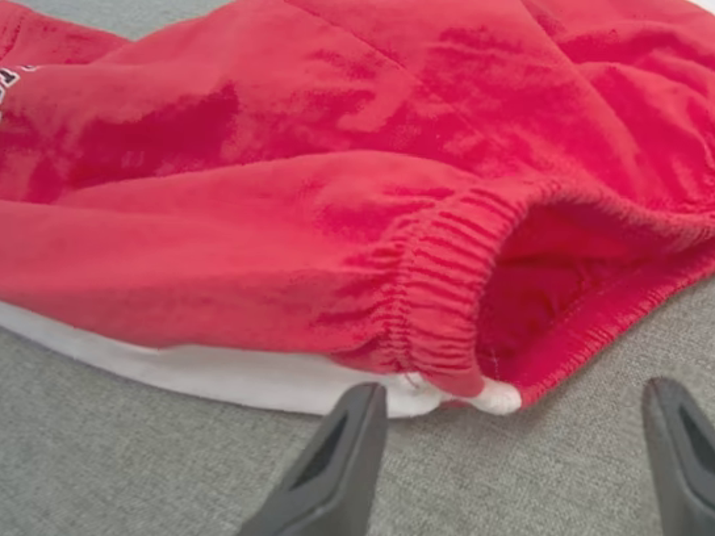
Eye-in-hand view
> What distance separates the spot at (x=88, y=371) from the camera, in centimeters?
18.9
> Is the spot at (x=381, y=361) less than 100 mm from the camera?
No
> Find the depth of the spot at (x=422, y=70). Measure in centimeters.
22.0
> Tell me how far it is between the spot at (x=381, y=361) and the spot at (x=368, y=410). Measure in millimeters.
44
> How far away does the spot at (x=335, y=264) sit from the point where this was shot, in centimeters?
14.8
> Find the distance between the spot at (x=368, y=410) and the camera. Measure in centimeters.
10.4
